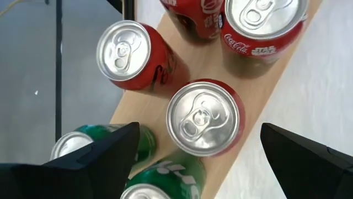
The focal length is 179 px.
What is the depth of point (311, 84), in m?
0.347
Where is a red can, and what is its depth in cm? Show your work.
Position in the image: (204, 119)
Opposite edges: (196, 81), (211, 155)
Span in pixels = sqrt((211 - 196)^2 + (155 - 81)^2) = 76 px
Actual span ≈ 5.5 cm
Depth = focal length * actual span / span in pixels = 179 * 5.5 / 76 = 13.0 cm
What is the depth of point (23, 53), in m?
1.782
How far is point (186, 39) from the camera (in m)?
0.253
